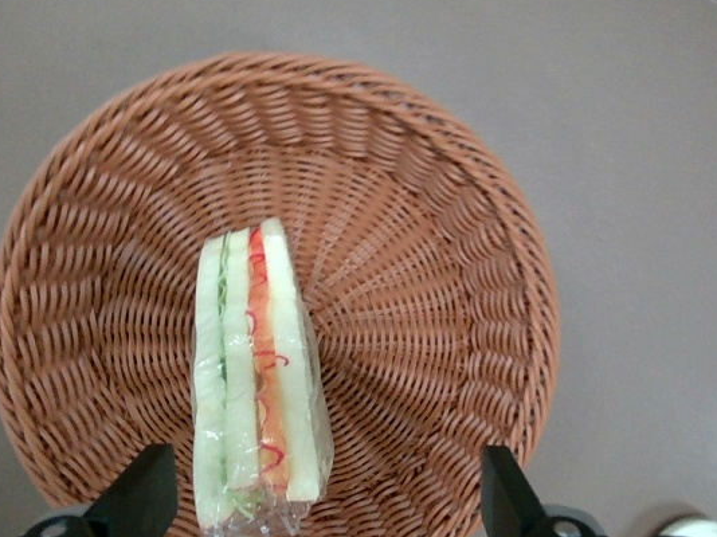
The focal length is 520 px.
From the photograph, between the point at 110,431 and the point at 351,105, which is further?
the point at 110,431

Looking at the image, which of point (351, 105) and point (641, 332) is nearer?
point (351, 105)

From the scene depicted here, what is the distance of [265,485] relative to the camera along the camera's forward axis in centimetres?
20.1

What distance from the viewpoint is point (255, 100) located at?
271 mm

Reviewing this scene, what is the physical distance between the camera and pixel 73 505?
0.271m

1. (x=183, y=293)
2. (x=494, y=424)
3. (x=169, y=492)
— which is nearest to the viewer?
(x=169, y=492)

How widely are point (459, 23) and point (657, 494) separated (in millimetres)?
329

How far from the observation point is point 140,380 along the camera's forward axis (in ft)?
1.018

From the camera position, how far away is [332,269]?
309 mm

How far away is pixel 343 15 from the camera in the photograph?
0.309 m

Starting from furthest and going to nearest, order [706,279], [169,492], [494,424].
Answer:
[706,279] > [494,424] > [169,492]

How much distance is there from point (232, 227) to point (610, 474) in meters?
0.289

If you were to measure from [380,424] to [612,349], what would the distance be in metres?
0.157

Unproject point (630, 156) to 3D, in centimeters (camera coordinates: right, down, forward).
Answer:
(16.9, -7.0, 32.1)

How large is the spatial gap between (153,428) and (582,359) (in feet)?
0.886

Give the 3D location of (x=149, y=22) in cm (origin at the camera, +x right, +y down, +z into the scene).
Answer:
(-12.0, -14.1, 30.5)

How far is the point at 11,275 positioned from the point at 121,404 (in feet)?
0.319

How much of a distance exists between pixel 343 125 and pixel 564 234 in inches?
6.03

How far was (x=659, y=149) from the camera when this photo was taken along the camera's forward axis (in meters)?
0.321

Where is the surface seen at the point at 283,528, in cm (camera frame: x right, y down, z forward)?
(-3.1, 10.7, 21.0)

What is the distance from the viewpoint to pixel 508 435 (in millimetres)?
274

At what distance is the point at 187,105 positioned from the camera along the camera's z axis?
265mm

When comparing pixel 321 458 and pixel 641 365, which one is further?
pixel 641 365
